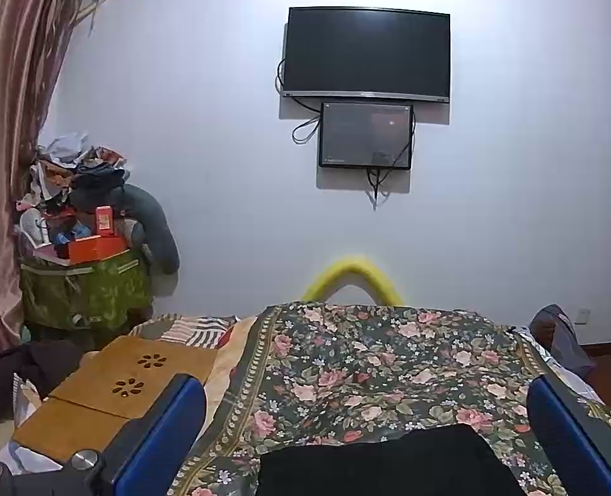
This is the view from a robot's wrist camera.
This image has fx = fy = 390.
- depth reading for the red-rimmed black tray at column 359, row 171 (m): Red-rimmed black tray not found.
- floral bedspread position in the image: column 366, row 360
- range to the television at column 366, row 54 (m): 1.52
